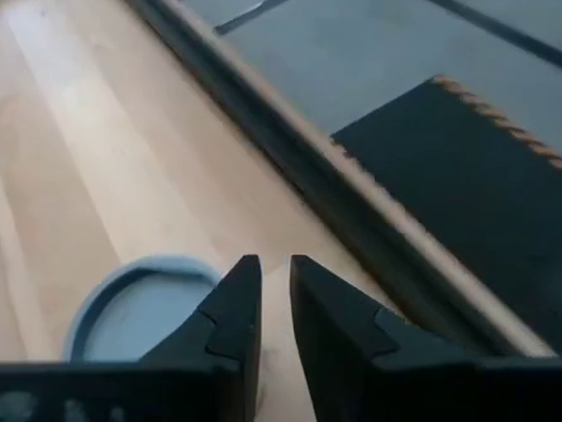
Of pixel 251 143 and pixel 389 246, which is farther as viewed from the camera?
pixel 251 143

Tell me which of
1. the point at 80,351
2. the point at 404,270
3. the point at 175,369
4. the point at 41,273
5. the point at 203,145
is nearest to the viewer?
the point at 175,369

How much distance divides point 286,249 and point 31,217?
0.158 m

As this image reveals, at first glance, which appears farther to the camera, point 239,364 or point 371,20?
point 371,20

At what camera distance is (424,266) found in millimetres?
183

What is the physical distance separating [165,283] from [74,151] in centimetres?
16.2

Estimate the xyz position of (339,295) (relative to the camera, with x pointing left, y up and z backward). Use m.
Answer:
(-0.011, -0.016, -0.082)

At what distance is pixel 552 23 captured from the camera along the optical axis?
1560 millimetres

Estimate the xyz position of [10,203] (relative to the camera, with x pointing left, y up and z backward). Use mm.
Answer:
(172, 5, -246)

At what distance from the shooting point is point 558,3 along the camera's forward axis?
5.279ft

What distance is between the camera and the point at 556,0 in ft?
5.314

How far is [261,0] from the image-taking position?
1.816 m

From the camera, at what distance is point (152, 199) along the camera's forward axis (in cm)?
23.7

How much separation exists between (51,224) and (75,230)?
0.057 ft

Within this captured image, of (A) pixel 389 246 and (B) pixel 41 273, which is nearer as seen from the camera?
(A) pixel 389 246

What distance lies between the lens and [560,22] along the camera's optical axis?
155.5 cm

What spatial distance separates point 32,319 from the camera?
203mm

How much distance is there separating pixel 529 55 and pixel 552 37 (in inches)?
4.85

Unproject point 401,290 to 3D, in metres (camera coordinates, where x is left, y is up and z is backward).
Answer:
(-0.051, -0.034, -0.183)

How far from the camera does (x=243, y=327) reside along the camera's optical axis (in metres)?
0.066

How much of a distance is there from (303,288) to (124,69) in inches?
10.83

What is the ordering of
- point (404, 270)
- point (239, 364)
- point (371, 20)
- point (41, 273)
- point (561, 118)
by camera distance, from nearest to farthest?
point (239, 364), point (404, 270), point (41, 273), point (561, 118), point (371, 20)

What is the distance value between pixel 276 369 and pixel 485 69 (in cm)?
157.1
